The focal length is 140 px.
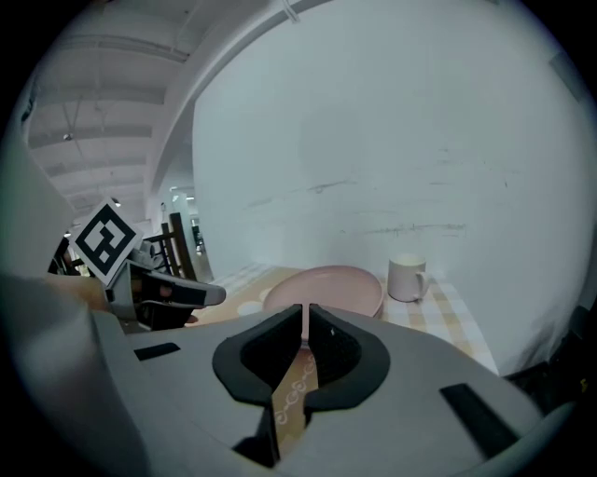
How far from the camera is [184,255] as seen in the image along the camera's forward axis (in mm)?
1637

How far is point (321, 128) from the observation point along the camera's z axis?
15.20 inches

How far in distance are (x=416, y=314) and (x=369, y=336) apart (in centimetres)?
26.3

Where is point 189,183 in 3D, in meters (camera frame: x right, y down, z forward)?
(-3.447, -1.601, 3.418)

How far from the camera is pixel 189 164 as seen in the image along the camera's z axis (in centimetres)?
319.5

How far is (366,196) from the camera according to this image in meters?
0.376

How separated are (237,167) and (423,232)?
780mm

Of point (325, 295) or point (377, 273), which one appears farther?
point (377, 273)

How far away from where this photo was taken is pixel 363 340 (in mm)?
58

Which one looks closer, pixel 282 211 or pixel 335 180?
pixel 335 180

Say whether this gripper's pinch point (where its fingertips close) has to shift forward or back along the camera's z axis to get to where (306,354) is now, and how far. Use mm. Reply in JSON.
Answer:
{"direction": "forward", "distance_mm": 80}

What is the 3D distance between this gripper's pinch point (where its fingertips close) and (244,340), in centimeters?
5.4

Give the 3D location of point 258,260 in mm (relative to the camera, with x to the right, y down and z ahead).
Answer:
(-220, 113, 659)

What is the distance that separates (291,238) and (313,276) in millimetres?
198

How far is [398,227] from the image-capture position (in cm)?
35.0

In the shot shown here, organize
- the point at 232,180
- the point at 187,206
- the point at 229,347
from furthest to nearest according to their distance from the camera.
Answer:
the point at 187,206, the point at 232,180, the point at 229,347

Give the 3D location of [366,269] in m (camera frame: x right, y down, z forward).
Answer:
(0.194, 0.103, 0.416)

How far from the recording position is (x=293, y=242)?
535 mm

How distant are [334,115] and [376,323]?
0.520m

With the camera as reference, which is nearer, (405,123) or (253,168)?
(405,123)

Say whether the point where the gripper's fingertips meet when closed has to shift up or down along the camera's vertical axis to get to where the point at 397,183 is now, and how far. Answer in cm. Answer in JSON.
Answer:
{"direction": "up", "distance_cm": 19.9}

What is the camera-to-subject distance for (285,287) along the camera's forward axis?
0.349m

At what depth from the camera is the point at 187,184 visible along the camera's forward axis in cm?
337.2

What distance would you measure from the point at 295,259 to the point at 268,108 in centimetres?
63.8

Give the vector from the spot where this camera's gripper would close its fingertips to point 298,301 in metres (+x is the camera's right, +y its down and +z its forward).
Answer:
(-0.005, 0.096, 0.202)

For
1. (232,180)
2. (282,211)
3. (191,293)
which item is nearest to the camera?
(191,293)

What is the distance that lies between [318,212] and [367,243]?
18.2 cm
